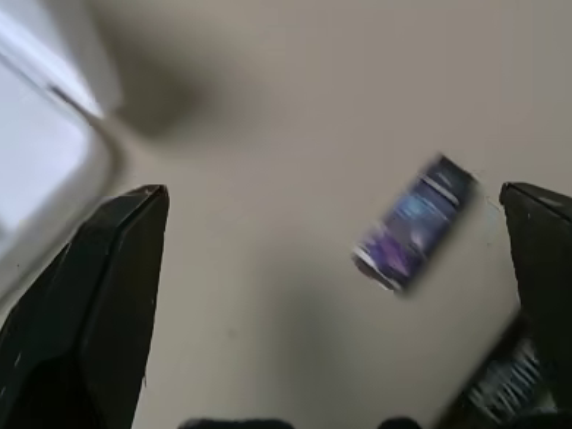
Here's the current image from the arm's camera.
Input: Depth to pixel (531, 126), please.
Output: 19.4 cm
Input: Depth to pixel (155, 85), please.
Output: 20.9 cm
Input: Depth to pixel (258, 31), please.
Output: 21.2 cm
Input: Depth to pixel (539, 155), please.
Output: 19.1 cm
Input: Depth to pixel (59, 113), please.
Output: 20.1 cm
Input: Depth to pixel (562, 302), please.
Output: 9.8 cm
